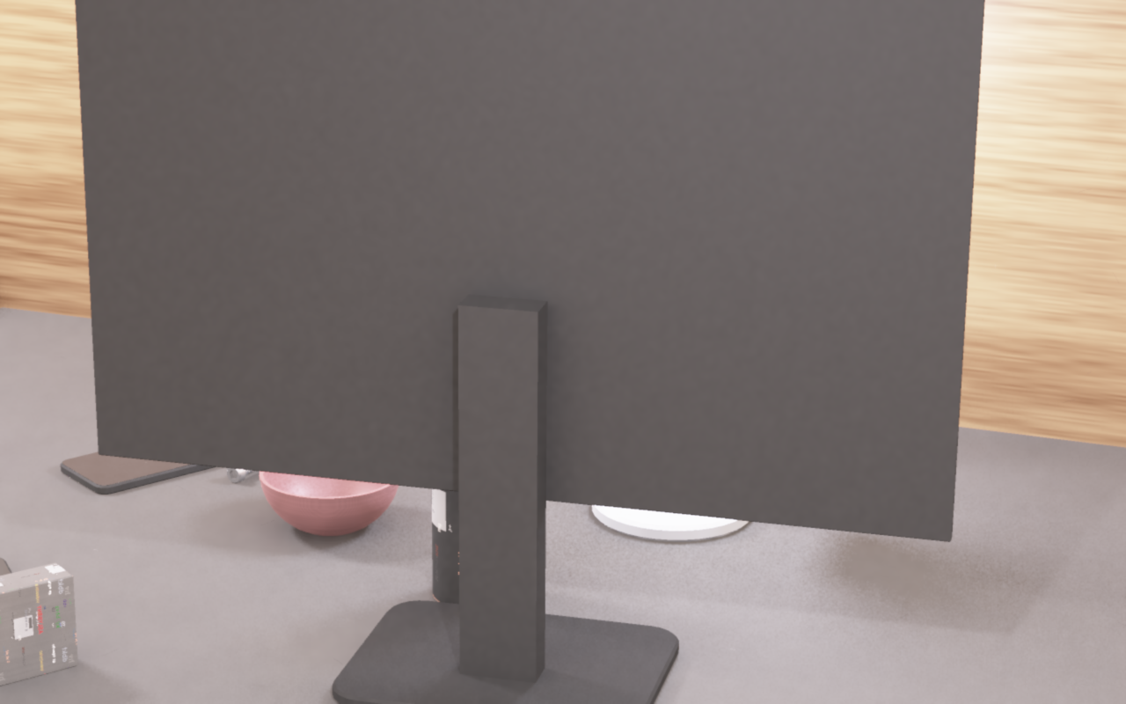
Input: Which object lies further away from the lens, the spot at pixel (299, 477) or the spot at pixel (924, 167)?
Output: The spot at pixel (299, 477), I'd say.
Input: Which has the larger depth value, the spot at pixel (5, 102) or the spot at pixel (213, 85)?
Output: the spot at pixel (5, 102)
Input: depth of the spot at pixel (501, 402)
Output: Roughly 1.74 m from the viewpoint.
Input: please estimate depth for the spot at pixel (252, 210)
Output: I'd estimate 1.77 m.
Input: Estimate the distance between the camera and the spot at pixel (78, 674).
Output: The spot at pixel (78, 674) sits about 1.82 m away.
